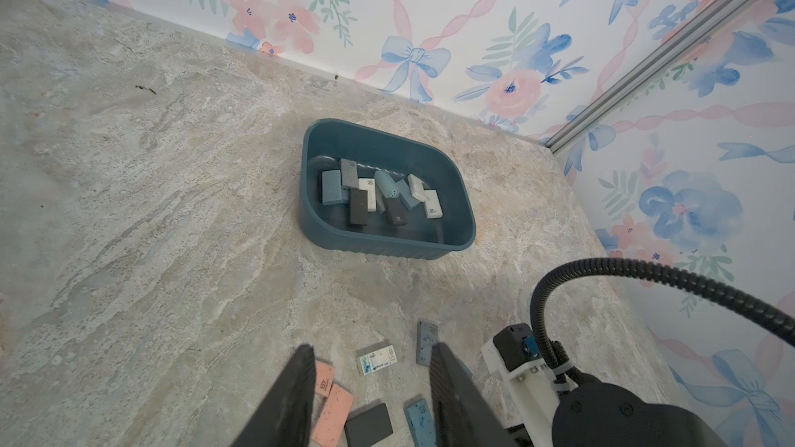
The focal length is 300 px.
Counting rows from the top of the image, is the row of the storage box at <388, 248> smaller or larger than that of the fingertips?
The row number is smaller for the storage box at <388, 248>.
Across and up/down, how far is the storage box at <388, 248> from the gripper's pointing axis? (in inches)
The gripper should go 0.6 inches right and 5.5 inches down.
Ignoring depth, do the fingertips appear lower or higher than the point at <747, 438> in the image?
In the image, the fingertips appear higher than the point at <747, 438>.
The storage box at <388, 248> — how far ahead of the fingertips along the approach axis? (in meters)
It's 0.228 meters.
